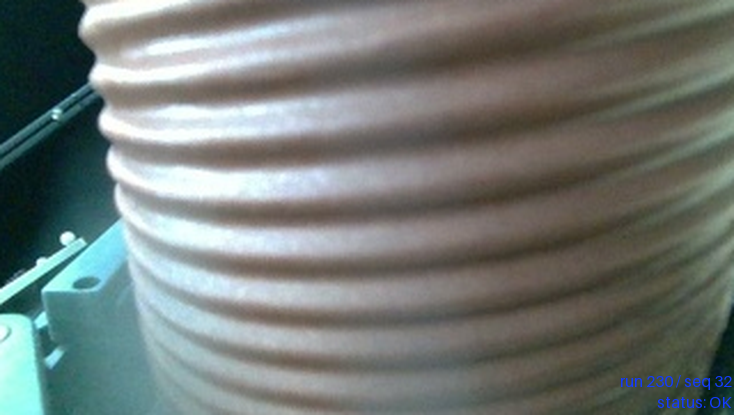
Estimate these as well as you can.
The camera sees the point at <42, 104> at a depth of 108.5 centimetres.
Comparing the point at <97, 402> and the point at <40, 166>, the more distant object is the point at <40, 166>.
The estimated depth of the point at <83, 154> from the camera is 113.6 centimetres.
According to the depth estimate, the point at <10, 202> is 104.9 centimetres from the camera.
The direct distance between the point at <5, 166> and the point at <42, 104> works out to 15.9 centimetres.
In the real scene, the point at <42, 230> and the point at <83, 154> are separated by 19.4 centimetres, point to point.
